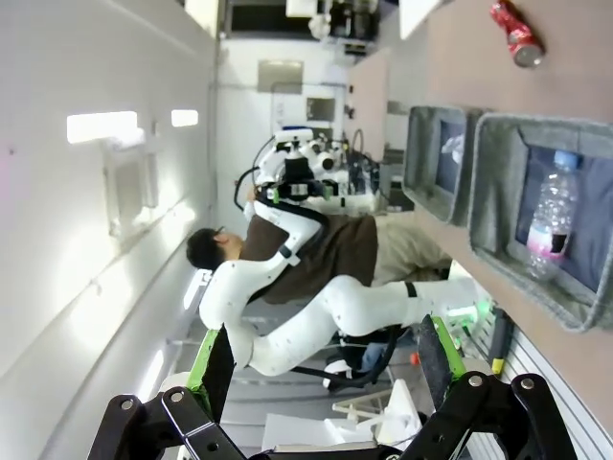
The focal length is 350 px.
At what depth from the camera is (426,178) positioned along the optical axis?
33.33 inches

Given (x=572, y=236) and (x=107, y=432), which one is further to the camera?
(x=572, y=236)

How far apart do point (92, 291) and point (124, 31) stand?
213.6cm

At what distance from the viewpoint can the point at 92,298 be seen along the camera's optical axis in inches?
83.01

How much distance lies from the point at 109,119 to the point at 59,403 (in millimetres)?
2069

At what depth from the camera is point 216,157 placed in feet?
19.217

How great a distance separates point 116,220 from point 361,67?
215.4 centimetres

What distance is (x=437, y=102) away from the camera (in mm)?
802

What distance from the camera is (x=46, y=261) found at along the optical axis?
5.352ft

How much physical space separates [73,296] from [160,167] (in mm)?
1957

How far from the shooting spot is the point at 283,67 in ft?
18.372

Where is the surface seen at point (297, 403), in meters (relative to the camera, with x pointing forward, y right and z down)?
(3.484, -0.076, 1.760)

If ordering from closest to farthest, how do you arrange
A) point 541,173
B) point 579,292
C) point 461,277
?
point 579,292, point 541,173, point 461,277

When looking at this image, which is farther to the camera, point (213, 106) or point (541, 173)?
point (213, 106)

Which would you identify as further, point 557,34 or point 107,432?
point 557,34

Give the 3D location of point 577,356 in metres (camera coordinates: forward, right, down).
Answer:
(0.338, 0.355, 0.153)

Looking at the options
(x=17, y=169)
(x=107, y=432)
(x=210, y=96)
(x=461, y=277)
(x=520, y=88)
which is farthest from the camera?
(x=210, y=96)

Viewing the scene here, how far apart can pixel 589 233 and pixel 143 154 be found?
11.079ft

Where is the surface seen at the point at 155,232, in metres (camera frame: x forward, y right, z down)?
(3.366, -1.518, -0.073)

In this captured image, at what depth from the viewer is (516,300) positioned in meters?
0.496

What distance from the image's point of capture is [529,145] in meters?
0.450

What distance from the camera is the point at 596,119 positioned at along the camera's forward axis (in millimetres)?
308

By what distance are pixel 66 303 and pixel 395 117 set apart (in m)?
2.236
